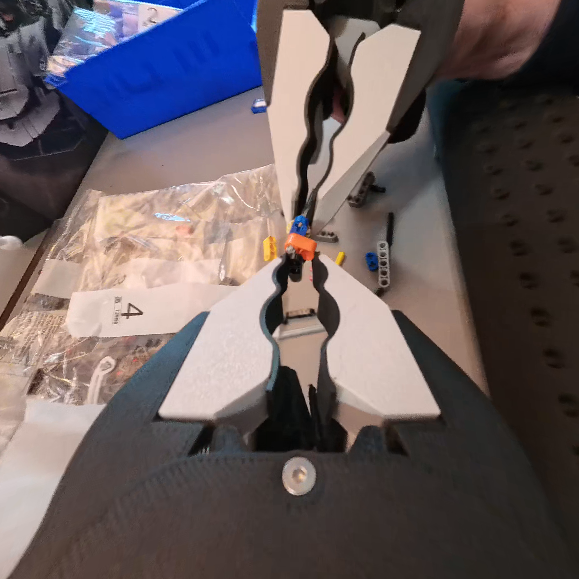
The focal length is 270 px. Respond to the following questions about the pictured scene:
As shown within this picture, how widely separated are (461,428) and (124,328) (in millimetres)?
239

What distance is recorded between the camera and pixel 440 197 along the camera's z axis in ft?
0.71

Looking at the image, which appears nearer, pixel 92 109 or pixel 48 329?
pixel 48 329

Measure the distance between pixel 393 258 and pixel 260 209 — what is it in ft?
0.44

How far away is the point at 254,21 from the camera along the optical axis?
34.0cm

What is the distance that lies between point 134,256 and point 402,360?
0.28m

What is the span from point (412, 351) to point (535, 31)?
0.24 meters

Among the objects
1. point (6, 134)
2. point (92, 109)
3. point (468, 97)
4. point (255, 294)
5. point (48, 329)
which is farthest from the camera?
point (92, 109)

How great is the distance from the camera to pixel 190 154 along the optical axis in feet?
1.23

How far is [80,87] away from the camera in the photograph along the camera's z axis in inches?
15.17

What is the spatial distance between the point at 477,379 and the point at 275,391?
0.418 feet

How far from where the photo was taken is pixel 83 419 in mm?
133

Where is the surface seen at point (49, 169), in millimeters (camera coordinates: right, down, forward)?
(-347, -176, 414)

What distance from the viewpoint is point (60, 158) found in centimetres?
42.9

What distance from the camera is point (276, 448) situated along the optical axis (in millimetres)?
177

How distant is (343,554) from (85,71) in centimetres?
53.2

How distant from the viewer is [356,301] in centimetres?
9.8

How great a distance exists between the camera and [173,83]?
14.99 inches

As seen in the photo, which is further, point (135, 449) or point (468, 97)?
point (468, 97)

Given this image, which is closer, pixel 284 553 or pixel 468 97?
pixel 284 553

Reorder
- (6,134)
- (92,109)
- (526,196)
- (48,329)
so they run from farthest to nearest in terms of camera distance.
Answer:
(92,109)
(6,134)
(48,329)
(526,196)

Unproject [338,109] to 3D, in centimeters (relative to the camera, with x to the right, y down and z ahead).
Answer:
(3.0, -10.7, 16.0)

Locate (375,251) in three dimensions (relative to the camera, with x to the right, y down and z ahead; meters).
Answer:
(0.070, -0.031, 0.217)
